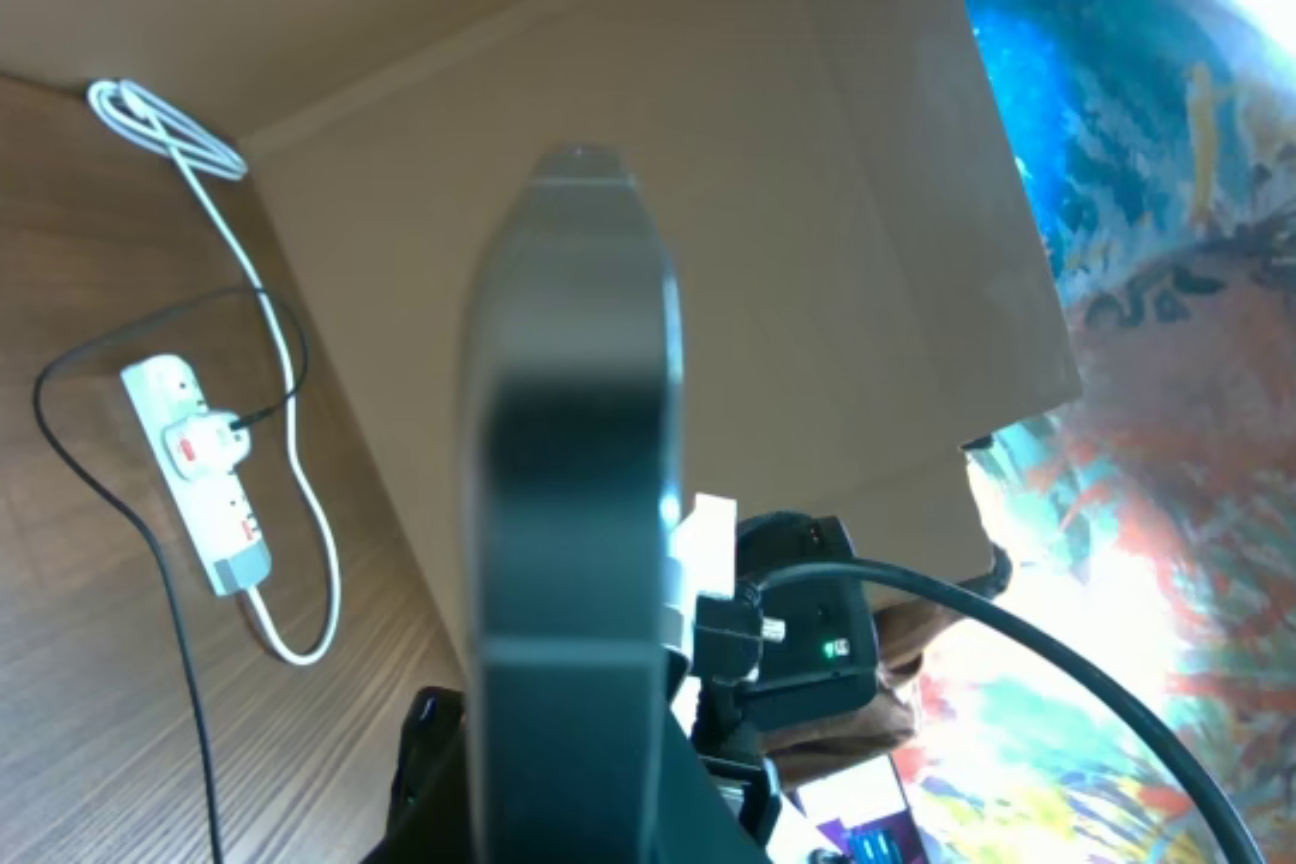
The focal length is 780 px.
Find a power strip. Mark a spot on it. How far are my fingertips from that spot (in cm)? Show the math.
Where the fingertips would meet: at (574, 709), depth ≈ 9.5 cm
Power strip: at (162, 385), depth ≈ 61.5 cm
Ahead = object depth − fingertip depth = 61.5 − 9.5 = 52.0 cm
Right of the fingertips ≈ -33.3 cm
Down from the fingertips ≈ -7.3 cm
Total distance = √(ahead² + right² + down²) = √(52.0² + (-33.3)² + (-7.3)²) = 62.2 cm
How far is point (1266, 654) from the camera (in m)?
2.078
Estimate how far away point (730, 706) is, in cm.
27.1
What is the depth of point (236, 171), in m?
0.861
